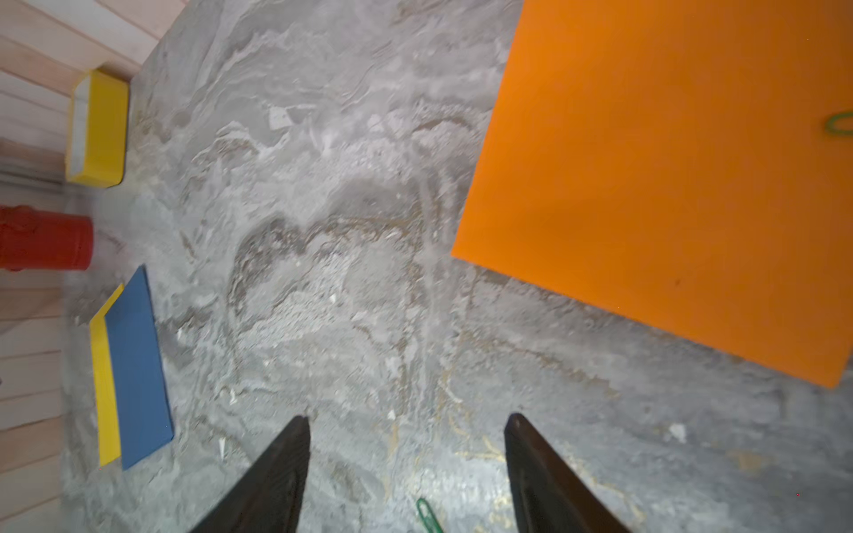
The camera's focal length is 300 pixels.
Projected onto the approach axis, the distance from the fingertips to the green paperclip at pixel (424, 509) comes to 0.036 metres.
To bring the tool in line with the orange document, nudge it right.
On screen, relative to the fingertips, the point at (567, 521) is lower.
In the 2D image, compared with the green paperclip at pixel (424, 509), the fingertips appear higher.
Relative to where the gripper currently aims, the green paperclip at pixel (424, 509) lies 0.008 metres to the right and 0.117 metres down.
